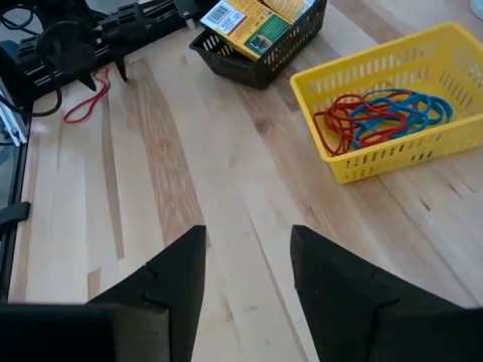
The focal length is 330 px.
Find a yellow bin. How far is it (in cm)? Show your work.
Location: (435, 61)
Endpoints: (397, 39), (436, 157)
Apparent size = sqrt((436 - 397)**2 + (157 - 39)**2) = 124 px
Actual size ~ 11.5 cm
Distance = focal length * actual size / apparent size = 330 * 11.5 / 124 = 30.6 cm
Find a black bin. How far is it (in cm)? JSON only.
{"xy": [231, 65], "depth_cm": 38.7}
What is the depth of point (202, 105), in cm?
42.5
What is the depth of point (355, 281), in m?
0.067
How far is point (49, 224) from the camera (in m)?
0.393
